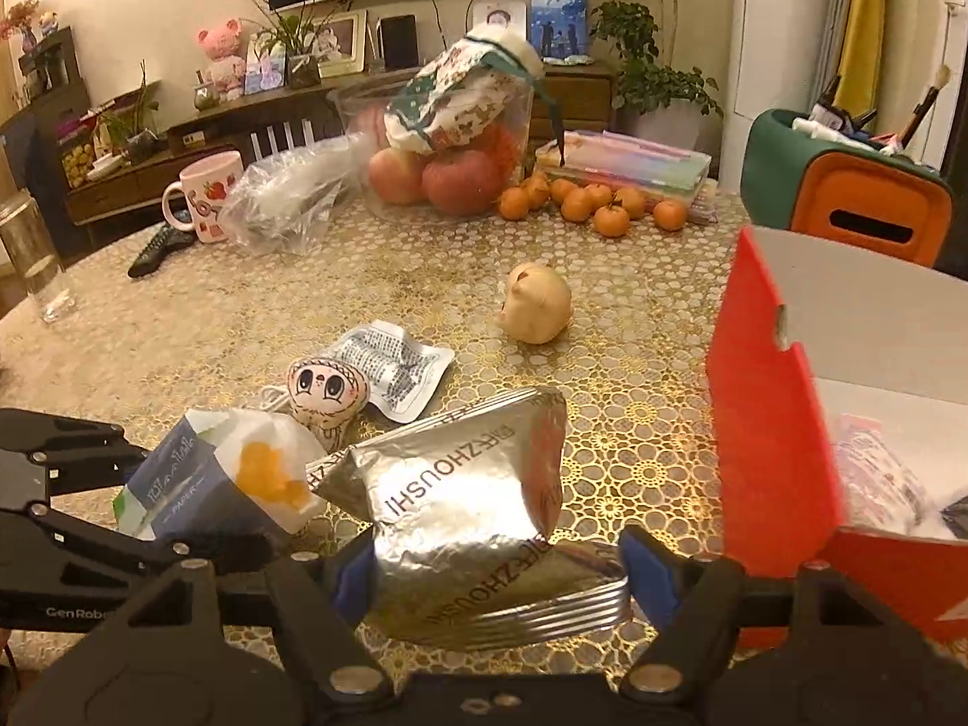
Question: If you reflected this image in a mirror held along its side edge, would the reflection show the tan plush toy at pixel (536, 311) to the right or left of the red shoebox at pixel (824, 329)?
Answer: right

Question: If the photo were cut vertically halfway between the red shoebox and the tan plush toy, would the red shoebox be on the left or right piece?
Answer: right

